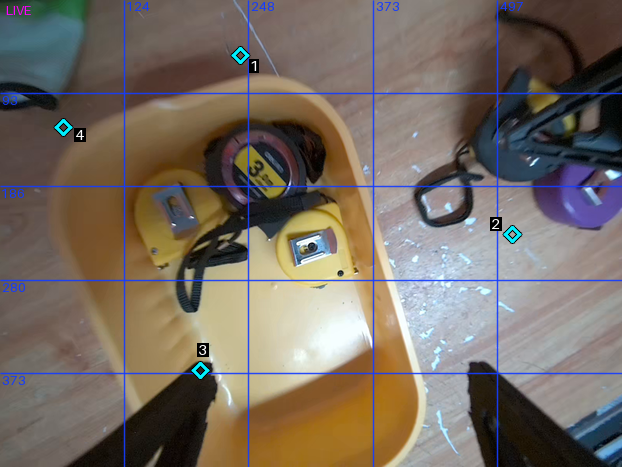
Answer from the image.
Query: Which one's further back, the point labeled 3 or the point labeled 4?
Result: The point labeled 4.
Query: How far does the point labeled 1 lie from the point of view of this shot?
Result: 0.203 metres.
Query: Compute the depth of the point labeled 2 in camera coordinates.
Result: 0.227 metres.
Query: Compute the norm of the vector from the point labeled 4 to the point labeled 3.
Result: 0.212 metres.
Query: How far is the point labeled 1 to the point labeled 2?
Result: 0.275 metres.
